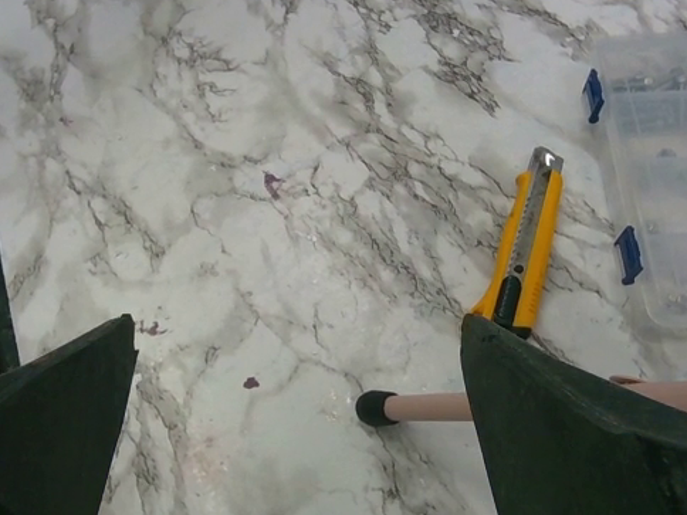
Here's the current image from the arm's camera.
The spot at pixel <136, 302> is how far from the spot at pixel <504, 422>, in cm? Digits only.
31.2

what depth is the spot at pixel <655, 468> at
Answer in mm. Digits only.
65

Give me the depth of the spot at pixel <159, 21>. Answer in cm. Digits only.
50.6

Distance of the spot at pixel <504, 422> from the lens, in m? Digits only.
0.117

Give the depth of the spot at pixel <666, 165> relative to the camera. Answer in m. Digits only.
0.333

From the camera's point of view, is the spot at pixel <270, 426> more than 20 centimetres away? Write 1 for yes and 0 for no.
1

